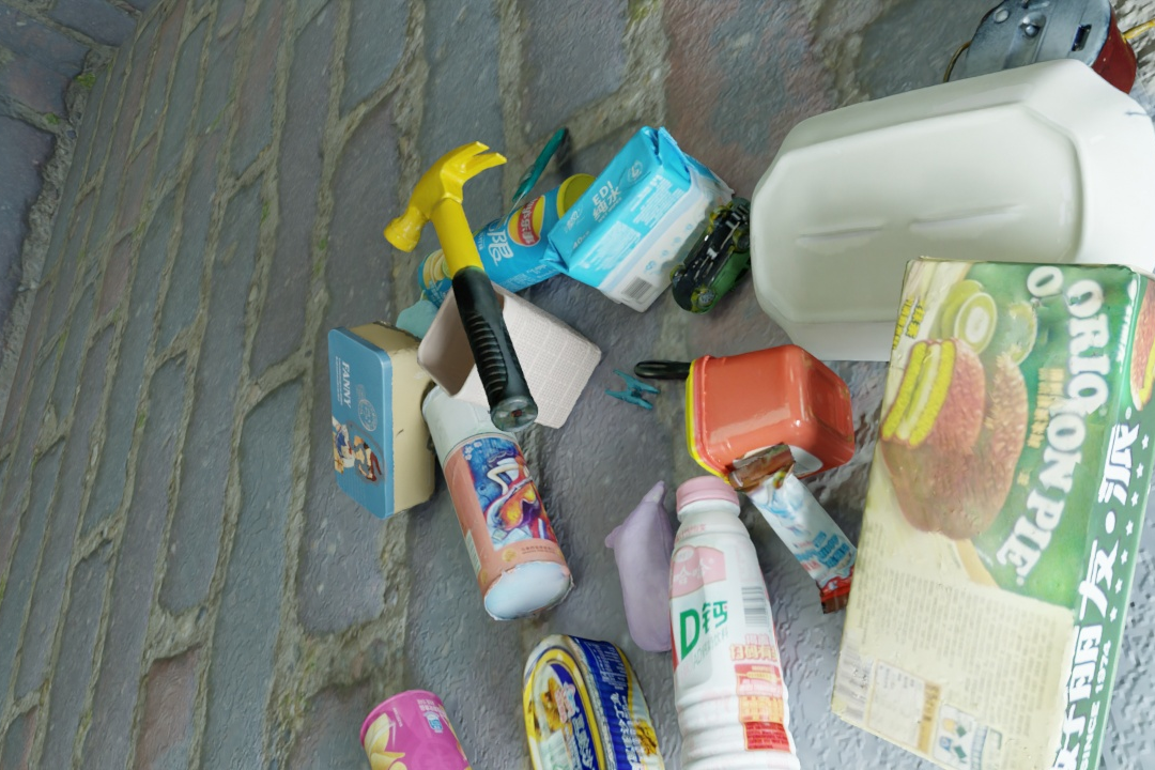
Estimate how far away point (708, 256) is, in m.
0.70
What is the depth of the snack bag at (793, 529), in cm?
57.1
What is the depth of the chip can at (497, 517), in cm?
79.9
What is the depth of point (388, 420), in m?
0.86
